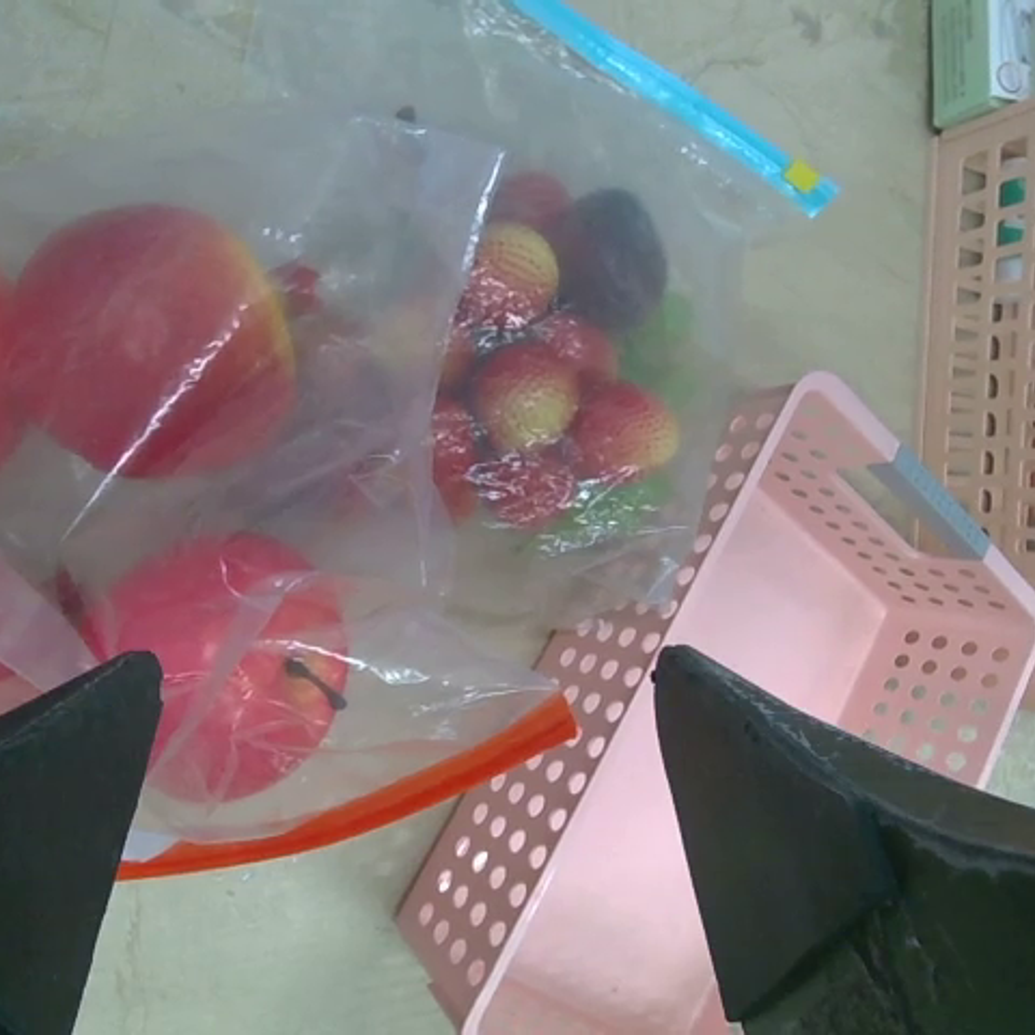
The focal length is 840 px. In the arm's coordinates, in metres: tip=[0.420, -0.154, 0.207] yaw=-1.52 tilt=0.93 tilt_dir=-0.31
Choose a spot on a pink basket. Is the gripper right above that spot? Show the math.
Pink basket: at (609, 932)
Spot straight below the gripper: (277, 619)
Gap right in the image ≈ 0.190 m
Gap up in the image ≈ -0.169 m
Image right, in the arm's axes = (cos(yaw), sin(yaw)) = (cos(-1.52), sin(-1.52)) = (0.051, -0.999)
Image up, in the arm's axes = (-sin(yaw), cos(yaw)) = (0.999, 0.051)
Move = gap right × image right + gap up × image up = 0.190 × (0.051, -0.999) + (-0.169) × (0.999, 0.051) = (-0.159, -0.198) m
Target = tip + move = (0.420, -0.154) + (-0.159, -0.198) = (0.261, -0.352) m
Length of the move = √((-0.159)² + (-0.198)²) = 0.254 m
Lined up (within 0.02 m)? 0.254 ≥ 0.02, so no
